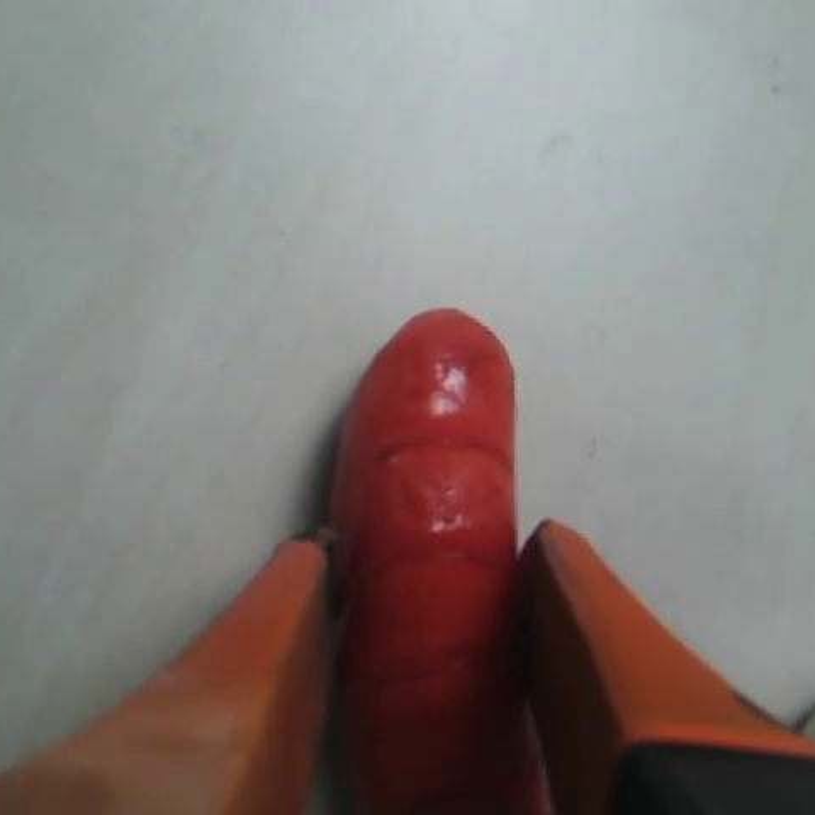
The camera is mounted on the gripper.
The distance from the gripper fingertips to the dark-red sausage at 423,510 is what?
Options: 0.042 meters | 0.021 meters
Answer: 0.021 meters
